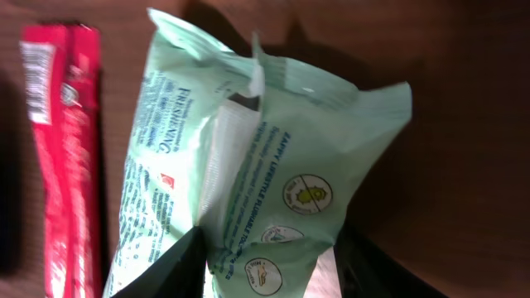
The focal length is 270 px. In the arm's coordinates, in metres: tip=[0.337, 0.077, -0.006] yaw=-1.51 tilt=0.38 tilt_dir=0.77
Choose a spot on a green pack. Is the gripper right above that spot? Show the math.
Green pack: at (262, 136)
Going straight down, the gripper lands at: (262, 246)
Error right in the picture ≈ 0.002 m
Error up in the picture ≈ 0.040 m
Picture right, in the arm's axes = (cos(yaw), sin(yaw)) = (cos(-1.51), sin(-1.51)) = (0.061, -0.998)
Picture up, in the arm's axes = (-sin(yaw), cos(yaw)) = (0.998, 0.061)
Move = error right * picture right + error up * picture up = 0.002 * (0.061, -0.998) + 0.040 * (0.998, 0.061) = (0.040, 0.000) m
New position = tip + move = (0.337, 0.077) + (0.040, 0.000) = (0.377, 0.077) m
Length of the move = sqrt(0.040^2 + 0.000^2) = 0.040 m
Lined up (within 0.02 m)? 0.040 >= 0.02, so no
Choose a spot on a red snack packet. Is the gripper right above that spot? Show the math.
Red snack packet: at (60, 46)
Going straight down, the gripper lands at: (262, 246)
Error right in the picture ≈ -0.088 m
Error up in the picture ≈ 0.073 m
Picture right, in the arm's axes = (cos(yaw), sin(yaw)) = (cos(-1.51), sin(-1.51)) = (0.061, -0.998)
Picture up, in the arm's axes = (-sin(yaw), cos(yaw)) = (0.998, 0.061)
Move = error right * picture right + error up * picture up = -0.088 * (0.061, -0.998) + 0.073 * (0.998, 0.061) = (0.067, 0.092) m
New position = tip + move = (0.337, 0.077) + (0.067, 0.092) = (0.404, 0.169) m
Length of the move = sqrt(0.067^2 + 0.092^2) = 0.114 m
Lined up (within 0.02 m)? 0.114 >= 0.02, so no
